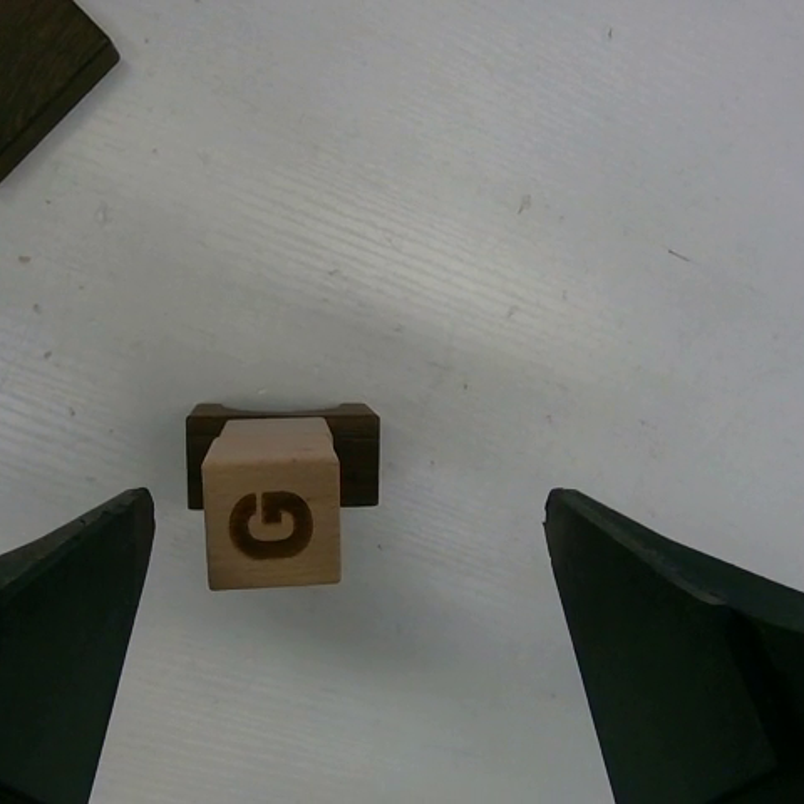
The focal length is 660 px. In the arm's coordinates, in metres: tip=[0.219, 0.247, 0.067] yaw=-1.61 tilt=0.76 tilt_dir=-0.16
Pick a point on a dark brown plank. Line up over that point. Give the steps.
Dark brown plank: at (352, 422)
Spot straight below the gripper: (335, 449)
Offset right in the image: about 0.005 m
Offset up in the image: about 0.008 m
Image right, in the arm's axes = (cos(yaw), sin(yaw)) = (cos(-1.61), sin(-1.61)) = (-0.039, -0.999)
Image up, in the arm's axes = (-sin(yaw), cos(yaw)) = (0.999, -0.039)
Move = offset right * image right + offset up * image up = 0.005 * (-0.039, -0.999) + 0.008 * (0.999, -0.039) = (0.008, -0.005) m
Target = tip + move = (0.219, 0.247) + (0.008, -0.005) = (0.227, 0.242) m
Distance to move = sqrt(0.008^2 + (-0.005)^2) = 0.009 m
Lined up to begin with (within 0.02 m)? 0.009 < 0.02, so yes
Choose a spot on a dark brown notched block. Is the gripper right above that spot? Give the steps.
Dark brown notched block: at (20, 67)
Spot straight below the gripper: (335, 449)
Offset right in the image: about -0.093 m
Offset up in the image: about 0.113 m
Image right, in the arm's axes = (cos(yaw), sin(yaw)) = (cos(-1.61), sin(-1.61)) = (-0.039, -0.999)
Image up, in the arm's axes = (-sin(yaw), cos(yaw)) = (0.999, -0.039)
Move = offset right * image right + offset up * image up = -0.093 * (-0.039, -0.999) + 0.113 * (0.999, -0.039) = (0.117, 0.089) m
Target = tip + move = (0.219, 0.247) + (0.117, 0.089) = (0.336, 0.336) m
Distance to move = sqrt(0.117^2 + 0.089^2) = 0.147 m
Lined up (within 0.02 m)? 0.147 >= 0.02, so no
